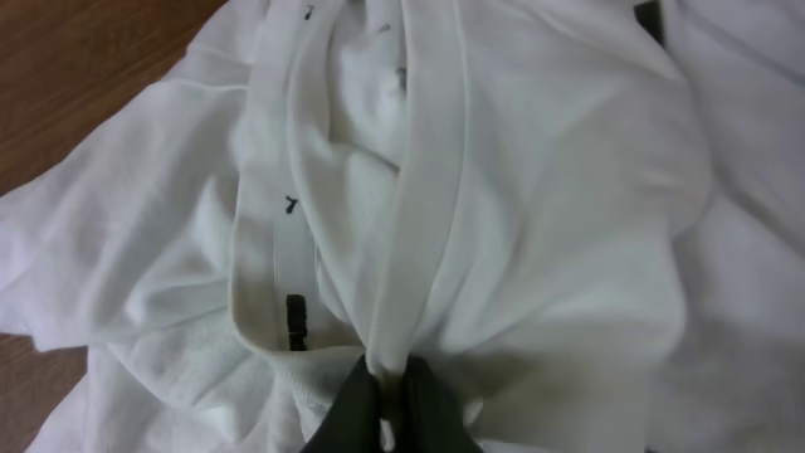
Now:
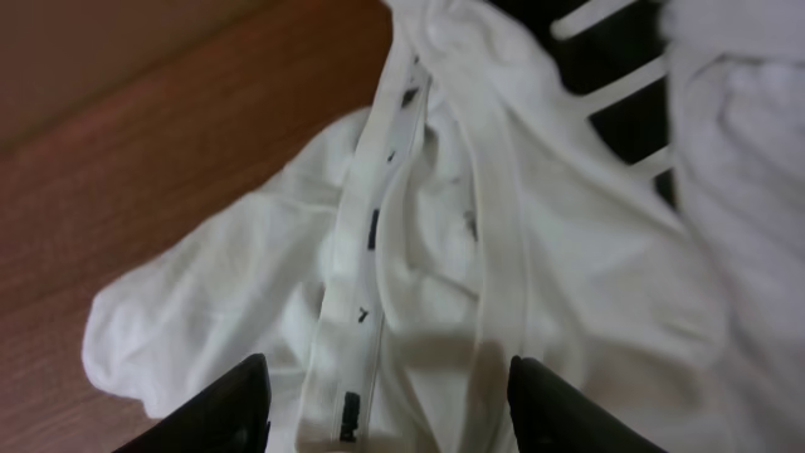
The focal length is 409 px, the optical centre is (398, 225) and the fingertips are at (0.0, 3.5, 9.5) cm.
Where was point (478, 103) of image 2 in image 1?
out of view
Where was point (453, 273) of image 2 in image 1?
[382, 144]
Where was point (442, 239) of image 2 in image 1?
[370, 104]
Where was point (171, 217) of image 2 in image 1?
[70, 131]
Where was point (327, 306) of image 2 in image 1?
[244, 199]
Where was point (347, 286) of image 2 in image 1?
[265, 173]
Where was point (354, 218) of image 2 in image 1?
[267, 92]
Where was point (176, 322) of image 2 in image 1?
[62, 240]
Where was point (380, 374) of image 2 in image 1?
[321, 267]
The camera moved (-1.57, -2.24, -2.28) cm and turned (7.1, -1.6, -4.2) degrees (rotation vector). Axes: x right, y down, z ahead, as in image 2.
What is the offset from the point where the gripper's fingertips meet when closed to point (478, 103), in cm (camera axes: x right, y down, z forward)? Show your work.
Match in image 1: out of view, so can't triangulate
Depth by eye ≈ 14.2 cm
Right of the camera = (x - centre x) · depth / focal length = (478 - 398) · 14.2 / 409 = 2.8 cm
Down from the camera = (y - centre y) · depth / focal length = (103 - 225) · 14.2 / 409 = -4.2 cm
Offset = (right, down, depth) - fingertips = (2.8, -4.2, 14.2) - (0.0, 3.5, 9.5) = (2.8, -7.7, 4.7) cm
If I closed now, would that point be between the fingertips? no
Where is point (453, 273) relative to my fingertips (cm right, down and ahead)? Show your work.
Match in image 1: (382, 144)
Lens distortion: small
With the camera's turn undone = (382, 144) rotated by (-7.1, 1.6, 4.2) degrees = (398, 195)
Disparity in y = 195 - 273 = -78 px
Pixels from centre = 195 - 225 = -30 px
Depth = (focal length · move down - pixels from centre · move ahead) / disparity = (409 · (-2.24) - (-30) · (-2.28)) / (-78) = (-916.16 - 68.4) / (-78) = -984.56 / (-78) = 12.6 cm
Right of the camera = (x - centre x) · depth / focal length = (453 - 398) · 12.6 / 409 = 1.7 cm
Down from the camera = (y - centre y) · depth / focal length = (273 - 225) · 12.6 / 409 = 1.5 cm
Offset = (right, down, depth) - fingertips = (1.7, 1.5, 12.6) - (0.0, 3.5, 9.5) = (1.7, -2.0, 3.1) cm
If I closed now, would that point be between the fingertips? no
